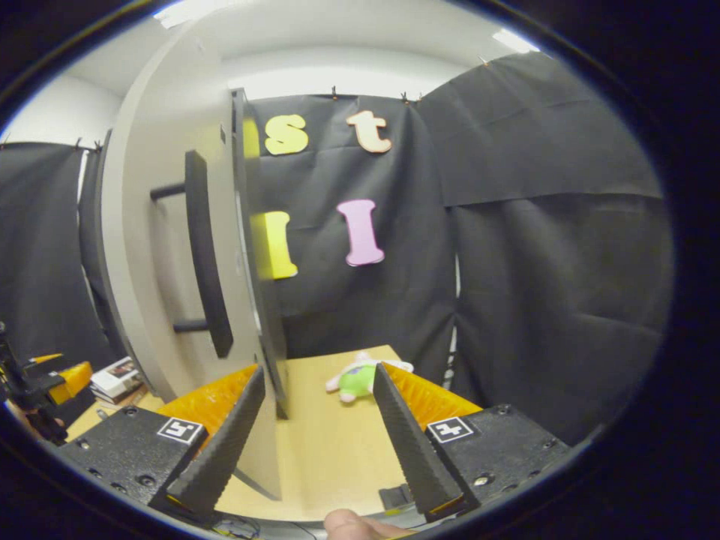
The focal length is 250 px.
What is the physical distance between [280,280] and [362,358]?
0.365m

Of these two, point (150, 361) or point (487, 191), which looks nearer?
point (150, 361)

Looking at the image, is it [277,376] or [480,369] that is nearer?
[277,376]

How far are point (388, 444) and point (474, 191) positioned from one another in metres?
0.875

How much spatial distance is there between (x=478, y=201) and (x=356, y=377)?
2.407 ft

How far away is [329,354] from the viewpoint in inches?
30.76

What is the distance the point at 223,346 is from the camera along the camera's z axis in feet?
0.394

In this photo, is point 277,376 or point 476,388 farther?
point 476,388

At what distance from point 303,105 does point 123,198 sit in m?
1.070

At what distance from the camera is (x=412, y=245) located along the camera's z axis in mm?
841

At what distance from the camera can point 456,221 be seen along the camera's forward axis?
2.775ft

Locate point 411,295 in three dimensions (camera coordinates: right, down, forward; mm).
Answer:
(186, 103, 847)

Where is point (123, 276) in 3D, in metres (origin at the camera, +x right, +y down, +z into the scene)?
(-0.107, 0.003, 0.071)

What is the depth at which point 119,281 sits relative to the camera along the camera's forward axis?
0.070 metres

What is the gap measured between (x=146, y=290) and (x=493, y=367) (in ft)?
3.358

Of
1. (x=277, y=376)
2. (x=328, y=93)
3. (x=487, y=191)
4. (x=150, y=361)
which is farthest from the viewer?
(x=328, y=93)

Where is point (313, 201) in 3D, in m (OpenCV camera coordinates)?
(-0.147, -0.262, 0.765)

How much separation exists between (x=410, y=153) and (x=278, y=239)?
647mm

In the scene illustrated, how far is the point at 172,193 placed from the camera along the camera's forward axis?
102 mm

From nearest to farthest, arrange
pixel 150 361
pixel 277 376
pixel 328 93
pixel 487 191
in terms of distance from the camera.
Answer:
pixel 150 361 < pixel 277 376 < pixel 487 191 < pixel 328 93

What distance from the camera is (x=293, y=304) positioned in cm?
73.2

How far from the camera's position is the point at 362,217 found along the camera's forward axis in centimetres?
77.9

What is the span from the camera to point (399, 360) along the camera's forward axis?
0.629 m
